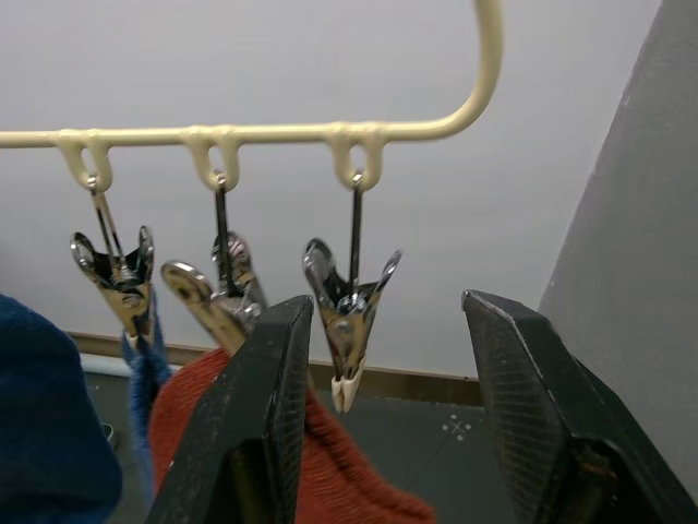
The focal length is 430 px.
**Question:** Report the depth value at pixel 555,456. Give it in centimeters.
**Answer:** Approx. 6.3 cm.

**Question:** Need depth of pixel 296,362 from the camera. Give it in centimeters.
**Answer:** Approx. 8.1 cm.

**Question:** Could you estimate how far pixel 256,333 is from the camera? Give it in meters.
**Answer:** Approx. 0.081 m.

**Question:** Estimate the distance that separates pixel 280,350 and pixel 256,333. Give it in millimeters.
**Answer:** Approx. 8 mm.

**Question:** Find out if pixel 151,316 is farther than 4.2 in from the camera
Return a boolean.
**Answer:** True

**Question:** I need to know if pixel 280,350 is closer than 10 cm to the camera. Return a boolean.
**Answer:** True

